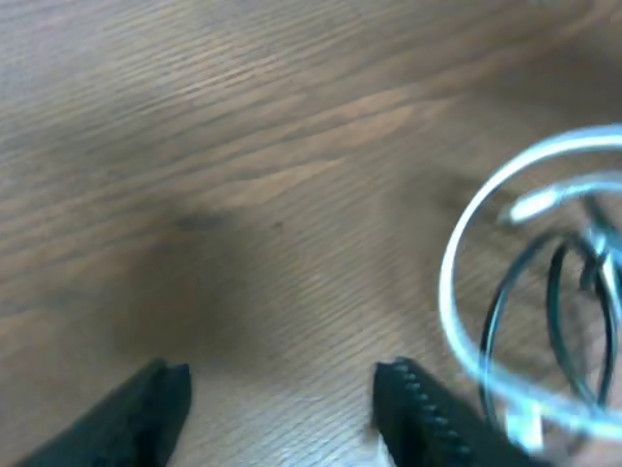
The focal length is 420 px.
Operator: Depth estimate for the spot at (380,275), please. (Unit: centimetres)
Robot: 23.7 centimetres
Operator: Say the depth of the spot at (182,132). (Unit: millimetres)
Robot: 254 millimetres
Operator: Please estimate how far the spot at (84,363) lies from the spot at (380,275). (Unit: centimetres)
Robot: 16.0 centimetres
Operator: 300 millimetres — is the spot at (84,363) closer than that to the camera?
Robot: yep
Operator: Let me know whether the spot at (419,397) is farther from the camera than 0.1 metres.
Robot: nope
